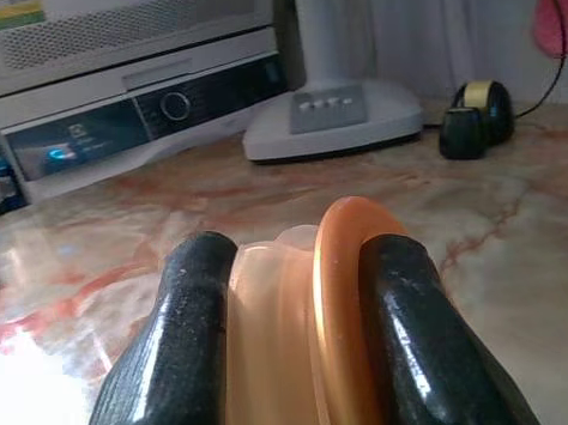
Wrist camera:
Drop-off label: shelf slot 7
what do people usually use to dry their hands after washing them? A towel
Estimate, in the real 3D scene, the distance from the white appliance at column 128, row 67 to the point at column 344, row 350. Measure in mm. 816mm
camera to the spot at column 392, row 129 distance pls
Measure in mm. 588mm
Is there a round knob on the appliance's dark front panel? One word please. Yes
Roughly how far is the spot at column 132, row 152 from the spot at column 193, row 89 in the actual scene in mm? 161mm
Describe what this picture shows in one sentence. A gripper with dark fingers and orange and translucent pieces between them faces a marbled surface with a white appliance, a white stand base and a small black and yellow object behind.
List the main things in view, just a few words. Dark gripper fingers, orange piece, white appliance, white stand base, black and yellow object
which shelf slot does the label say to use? The label says shelf slot 7.
